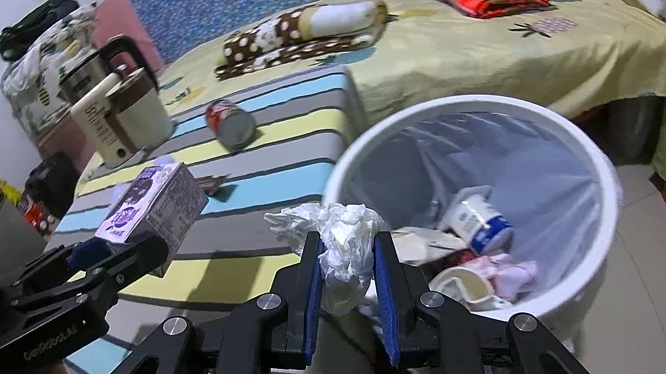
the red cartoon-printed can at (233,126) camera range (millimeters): 360
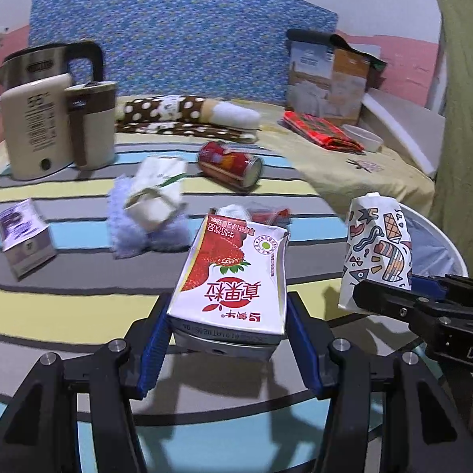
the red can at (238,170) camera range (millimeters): 313
